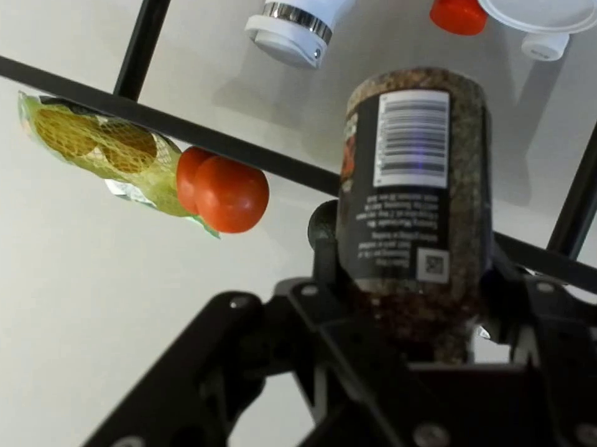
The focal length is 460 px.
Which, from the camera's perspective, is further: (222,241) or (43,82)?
(222,241)

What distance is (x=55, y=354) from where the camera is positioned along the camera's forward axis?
0.800 meters

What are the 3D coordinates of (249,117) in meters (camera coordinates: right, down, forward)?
(-0.074, -0.160, 0.694)

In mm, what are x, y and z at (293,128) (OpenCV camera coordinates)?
(-6, -141, 676)

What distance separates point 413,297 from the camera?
0.417ft

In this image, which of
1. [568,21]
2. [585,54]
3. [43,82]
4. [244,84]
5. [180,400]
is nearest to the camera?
[180,400]

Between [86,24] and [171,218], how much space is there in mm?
350

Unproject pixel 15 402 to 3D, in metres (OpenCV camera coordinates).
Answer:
(-0.501, 0.319, 0.837)

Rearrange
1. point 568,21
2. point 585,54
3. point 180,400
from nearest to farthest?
1. point 180,400
2. point 568,21
3. point 585,54

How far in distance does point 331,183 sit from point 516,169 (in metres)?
0.454

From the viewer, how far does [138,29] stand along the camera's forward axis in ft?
1.793

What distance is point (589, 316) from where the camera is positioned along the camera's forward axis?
117 millimetres

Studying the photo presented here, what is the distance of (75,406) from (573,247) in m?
0.805

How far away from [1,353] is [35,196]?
11.64 inches

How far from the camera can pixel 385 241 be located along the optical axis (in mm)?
133

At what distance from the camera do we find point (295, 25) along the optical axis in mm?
349

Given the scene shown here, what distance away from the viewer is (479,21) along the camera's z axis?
1.400 ft

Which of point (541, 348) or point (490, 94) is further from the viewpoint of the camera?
point (490, 94)

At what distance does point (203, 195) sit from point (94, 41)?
56.1 centimetres

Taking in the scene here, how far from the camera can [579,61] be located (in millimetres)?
568

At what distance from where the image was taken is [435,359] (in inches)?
5.02

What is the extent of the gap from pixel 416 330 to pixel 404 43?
0.582 m

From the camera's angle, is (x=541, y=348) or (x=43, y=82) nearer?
(x=541, y=348)
